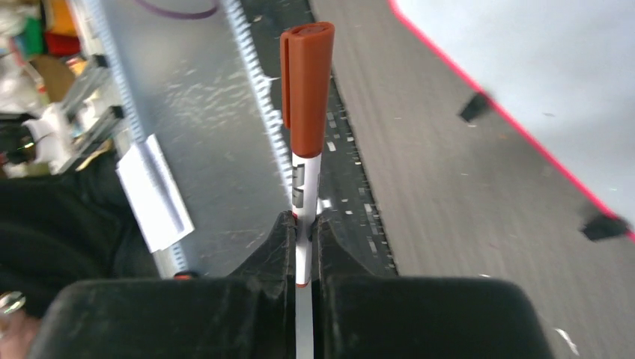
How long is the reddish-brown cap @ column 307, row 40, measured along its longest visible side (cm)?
3.9 centimeters.
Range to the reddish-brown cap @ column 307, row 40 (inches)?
3.1 inches.
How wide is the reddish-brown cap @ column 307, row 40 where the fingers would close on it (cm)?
1.3 centimeters.
